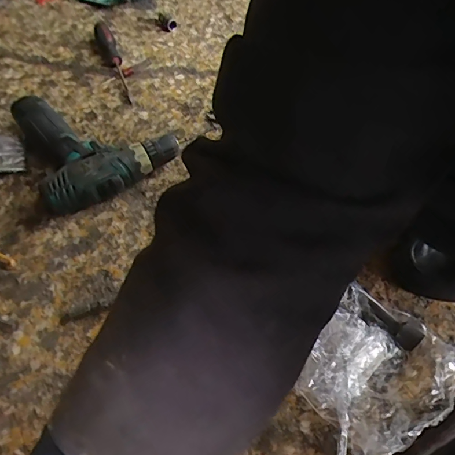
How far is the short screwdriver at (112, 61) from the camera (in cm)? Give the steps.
Opposite edges: (100, 21), (129, 104)
True size across the view ≈ 15.1 cm
Apparent size = √((129 - 100)² + (104 - 21)²) = 88 px
Focal length ≈ 390 px
Depth = focal length · true size / apparent size = 390 · 15.1 / 88 = 66.9 cm
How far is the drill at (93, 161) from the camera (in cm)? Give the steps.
Opposite edges: (29, 144), (179, 144)
True size across the view ≈ 21.9 cm
Apparent size = 179 - 29 = 150 px
Depth = focal length · true size / apparent size = 390 · 21.9 / 150 = 56.9 cm
